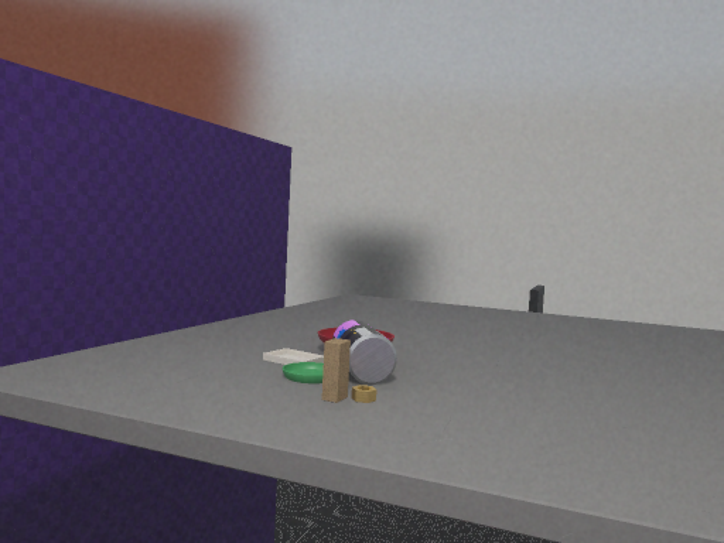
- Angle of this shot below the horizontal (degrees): 4
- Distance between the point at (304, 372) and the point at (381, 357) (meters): 0.11
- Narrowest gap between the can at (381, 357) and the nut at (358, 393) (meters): 0.05
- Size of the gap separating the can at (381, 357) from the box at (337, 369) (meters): 0.05
